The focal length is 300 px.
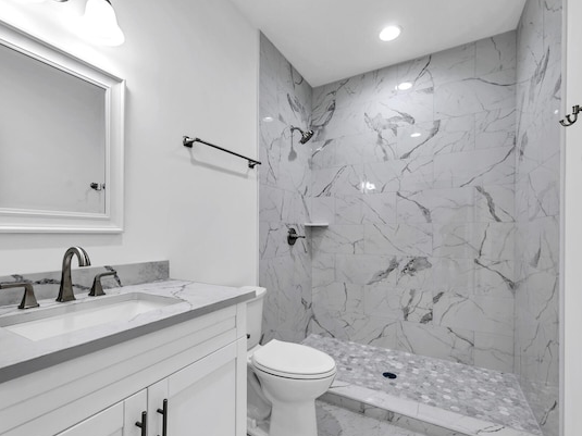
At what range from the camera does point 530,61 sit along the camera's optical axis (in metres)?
2.03

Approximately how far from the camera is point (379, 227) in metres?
2.83

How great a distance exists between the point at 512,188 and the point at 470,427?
5.56 feet

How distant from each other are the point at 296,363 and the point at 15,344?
1.30 meters

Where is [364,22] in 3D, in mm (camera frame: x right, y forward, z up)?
(533, 2253, 1430)

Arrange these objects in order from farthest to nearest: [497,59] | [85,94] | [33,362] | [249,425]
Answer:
1. [497,59]
2. [249,425]
3. [85,94]
4. [33,362]

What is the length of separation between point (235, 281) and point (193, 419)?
1.10 m

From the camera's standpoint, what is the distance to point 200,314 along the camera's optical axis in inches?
37.7

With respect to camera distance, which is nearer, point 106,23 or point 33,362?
point 33,362

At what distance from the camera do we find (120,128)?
1293mm

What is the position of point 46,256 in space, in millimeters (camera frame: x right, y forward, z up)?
(-885, 1040, -137)

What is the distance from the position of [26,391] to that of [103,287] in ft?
2.29

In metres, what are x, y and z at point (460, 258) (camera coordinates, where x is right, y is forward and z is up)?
(1.39, 2.55, -0.33)

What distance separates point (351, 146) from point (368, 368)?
1.98 meters

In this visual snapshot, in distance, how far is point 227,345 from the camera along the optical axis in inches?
43.1

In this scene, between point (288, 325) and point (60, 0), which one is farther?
point (288, 325)

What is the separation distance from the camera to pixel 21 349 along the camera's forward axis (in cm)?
58

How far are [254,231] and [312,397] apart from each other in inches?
44.7

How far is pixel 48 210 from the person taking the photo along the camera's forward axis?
106cm

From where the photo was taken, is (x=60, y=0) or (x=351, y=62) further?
(x=351, y=62)

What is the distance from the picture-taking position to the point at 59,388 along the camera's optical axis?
60 centimetres

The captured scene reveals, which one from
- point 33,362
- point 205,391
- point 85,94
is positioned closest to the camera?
point 33,362

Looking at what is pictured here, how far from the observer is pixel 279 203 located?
2.57m
